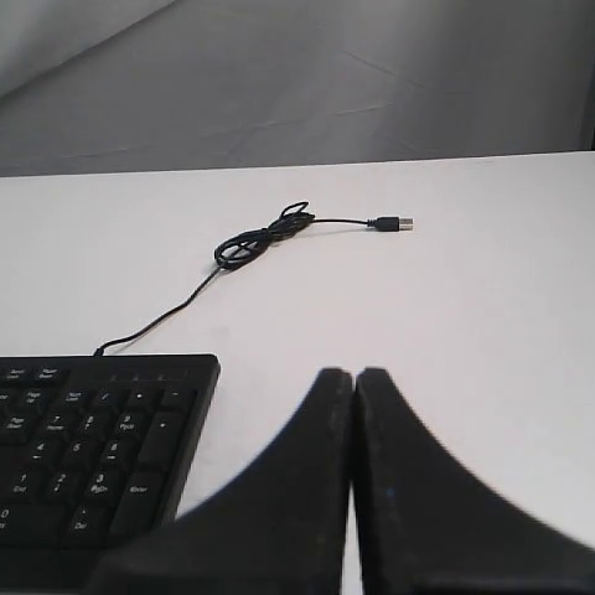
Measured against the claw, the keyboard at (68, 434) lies left.
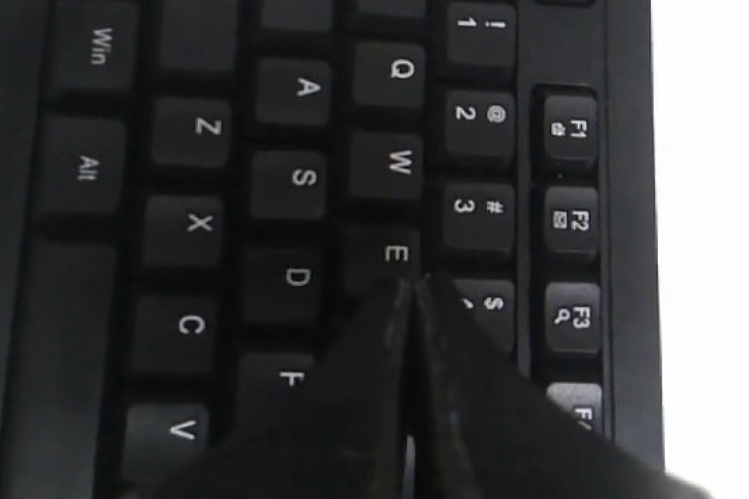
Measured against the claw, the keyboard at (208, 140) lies left.
